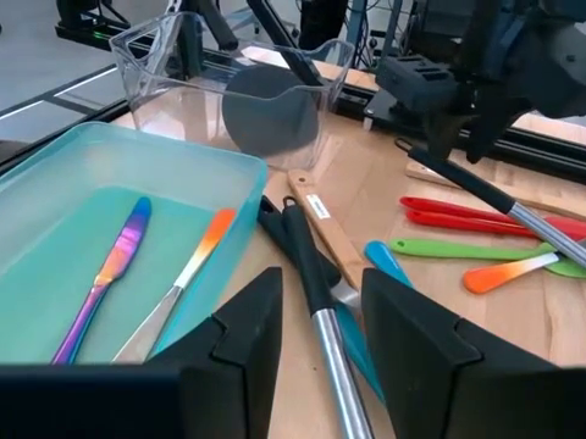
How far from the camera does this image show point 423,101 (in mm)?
272

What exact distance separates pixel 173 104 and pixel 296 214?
0.681 feet

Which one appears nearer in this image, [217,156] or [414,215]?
[217,156]

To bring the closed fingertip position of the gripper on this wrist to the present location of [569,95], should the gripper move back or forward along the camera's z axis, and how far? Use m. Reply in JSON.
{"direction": "forward", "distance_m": 0.139}

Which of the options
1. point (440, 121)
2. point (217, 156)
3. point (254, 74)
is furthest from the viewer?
point (254, 74)

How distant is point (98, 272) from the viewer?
0.321 m

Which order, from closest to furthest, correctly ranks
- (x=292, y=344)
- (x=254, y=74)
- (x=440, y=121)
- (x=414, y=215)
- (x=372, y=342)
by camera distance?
(x=372, y=342)
(x=292, y=344)
(x=440, y=121)
(x=414, y=215)
(x=254, y=74)

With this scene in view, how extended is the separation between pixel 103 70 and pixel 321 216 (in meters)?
2.638

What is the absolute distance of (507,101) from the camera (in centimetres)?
31.7

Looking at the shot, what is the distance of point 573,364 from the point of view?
0.299 m

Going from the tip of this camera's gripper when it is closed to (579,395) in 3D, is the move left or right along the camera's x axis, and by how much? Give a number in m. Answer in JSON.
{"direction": "right", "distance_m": 0.018}

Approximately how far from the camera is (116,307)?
0.298m

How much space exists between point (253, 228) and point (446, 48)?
30.3cm

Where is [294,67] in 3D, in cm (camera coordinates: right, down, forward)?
(0.2, -21.6, 56.2)

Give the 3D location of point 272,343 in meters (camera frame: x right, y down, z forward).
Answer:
(-0.004, 0.026, 0.084)

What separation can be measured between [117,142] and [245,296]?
0.345 meters

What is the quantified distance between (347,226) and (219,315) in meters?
0.329

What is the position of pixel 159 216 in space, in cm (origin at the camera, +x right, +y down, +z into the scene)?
(-12.9, -0.3, 38.0)

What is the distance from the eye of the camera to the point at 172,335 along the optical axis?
282 millimetres

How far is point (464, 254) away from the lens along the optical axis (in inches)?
14.69

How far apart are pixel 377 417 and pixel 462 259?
0.183m

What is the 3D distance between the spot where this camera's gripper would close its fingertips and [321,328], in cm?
17.8

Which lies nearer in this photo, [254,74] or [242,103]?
[242,103]

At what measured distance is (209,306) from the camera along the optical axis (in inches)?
12.18

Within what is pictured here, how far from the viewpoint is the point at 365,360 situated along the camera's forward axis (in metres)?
0.282

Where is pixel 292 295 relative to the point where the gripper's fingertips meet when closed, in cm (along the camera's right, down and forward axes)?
(-1.0, 4.4, 21.4)

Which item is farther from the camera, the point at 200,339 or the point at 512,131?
the point at 512,131
